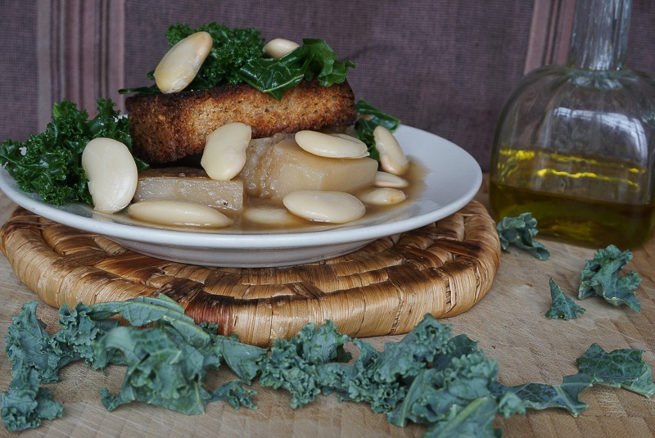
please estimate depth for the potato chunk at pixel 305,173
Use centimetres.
44 centimetres.
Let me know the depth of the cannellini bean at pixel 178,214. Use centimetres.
41 centimetres.
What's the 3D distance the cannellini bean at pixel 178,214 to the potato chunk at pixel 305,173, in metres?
0.06 metres.
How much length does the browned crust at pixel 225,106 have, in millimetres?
95 millimetres.
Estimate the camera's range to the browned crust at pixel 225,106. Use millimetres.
454 millimetres.
